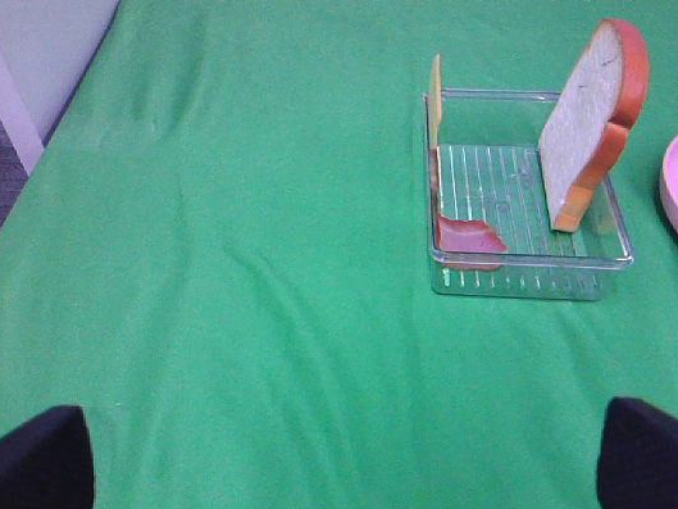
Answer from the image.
Compute the lateral displacement of the slice at (585, 133) from the center of the fingertips.
Answer: Right: 17.9 cm
If I want the jaws centered on the slice at (585, 133) vertically in the wrist view, how far up or down do I go?
Answer: Up: 0.8 cm
What is the remaining forward travel for the fingers to reach the slice at (585, 133)?
Answer: 36.3 cm
